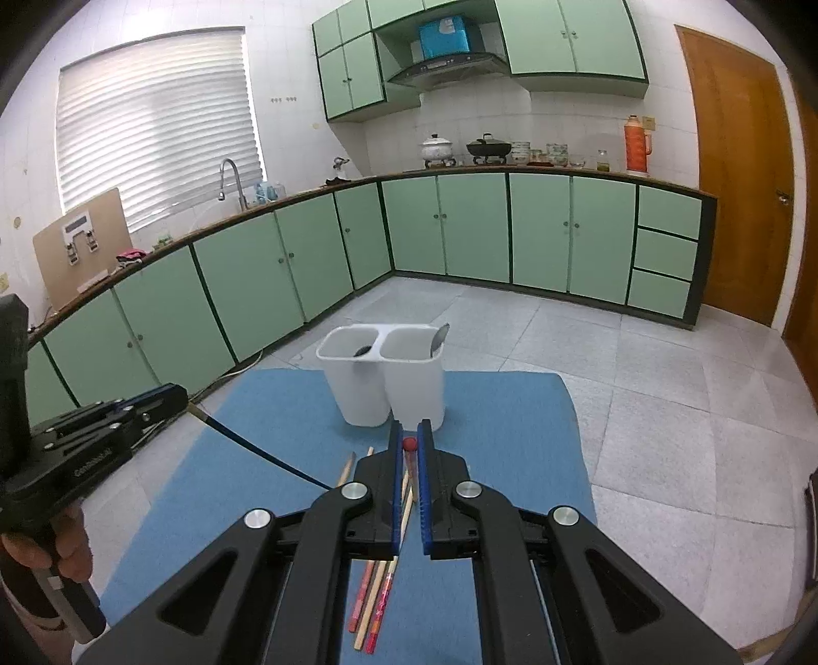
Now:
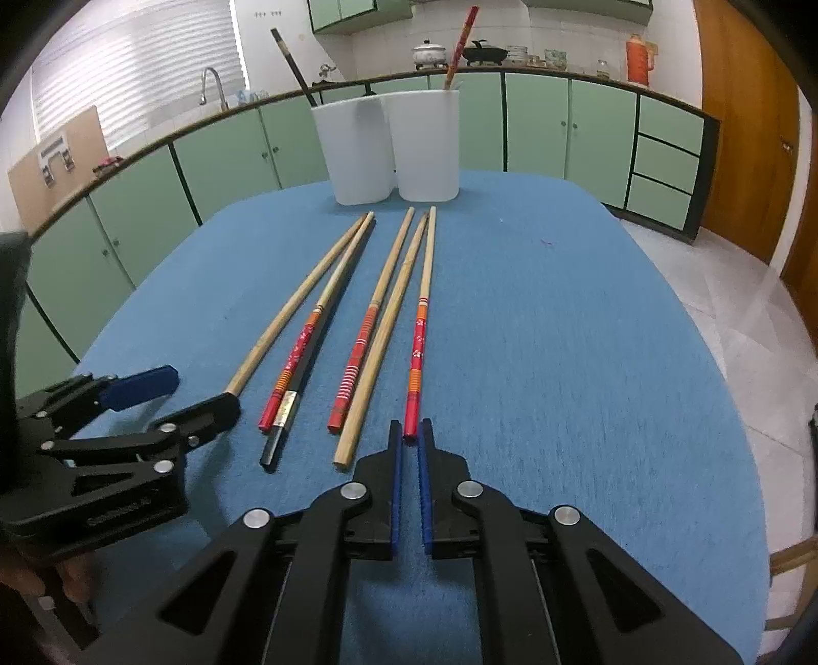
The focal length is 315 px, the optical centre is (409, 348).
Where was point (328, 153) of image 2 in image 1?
[336, 390]
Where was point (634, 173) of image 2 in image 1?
[635, 267]
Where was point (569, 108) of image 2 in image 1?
[571, 207]
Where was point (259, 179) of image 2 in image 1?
[276, 285]
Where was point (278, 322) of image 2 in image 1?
hidden
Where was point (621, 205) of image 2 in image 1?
[623, 301]
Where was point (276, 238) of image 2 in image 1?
[299, 457]
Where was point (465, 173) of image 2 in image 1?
[455, 378]
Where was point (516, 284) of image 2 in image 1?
hidden
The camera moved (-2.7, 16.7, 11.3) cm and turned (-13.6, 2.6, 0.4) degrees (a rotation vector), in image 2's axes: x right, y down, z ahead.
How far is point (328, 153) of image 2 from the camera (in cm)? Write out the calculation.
Same point in image 1: (336, 390)
Lens distortion: too large to triangulate
Estimated depth ~ 27.8 cm
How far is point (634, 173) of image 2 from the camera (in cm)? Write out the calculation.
Same point in image 1: (635, 267)
Lens distortion: too large to triangulate
Estimated depth ~ 112.4 cm
